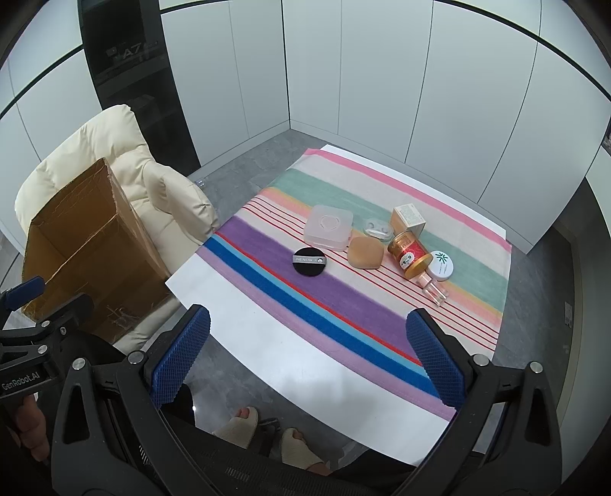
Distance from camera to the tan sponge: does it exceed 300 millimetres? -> yep
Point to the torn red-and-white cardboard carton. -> no torn red-and-white cardboard carton in view
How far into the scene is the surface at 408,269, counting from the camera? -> 342 millimetres
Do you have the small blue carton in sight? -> nope
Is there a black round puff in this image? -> yep
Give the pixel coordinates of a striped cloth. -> 343,301
